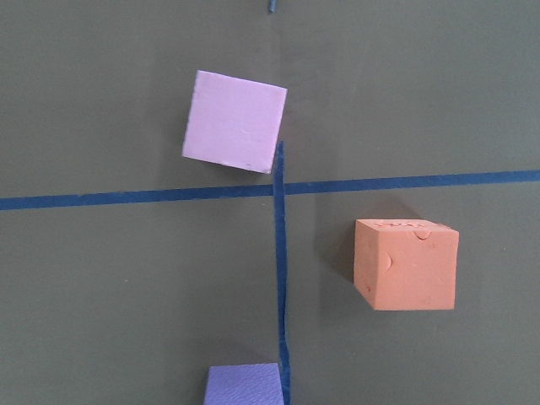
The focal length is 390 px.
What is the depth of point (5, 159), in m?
0.32
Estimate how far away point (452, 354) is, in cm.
35.5
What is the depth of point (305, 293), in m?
0.34
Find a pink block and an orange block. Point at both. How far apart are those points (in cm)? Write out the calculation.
Pink block: at (234, 114), depth ≈ 26.5 cm
Orange block: at (406, 257), depth ≈ 28.3 cm
Difference across the image ≈ 15.8 cm
Depth difference = 28.3 - 26.5 = 1.8 cm
Distance = sqrt(difference across the image^2 + depth difference^2) = sqrt(15.8^2 + 1.8^2) = 15.9 cm
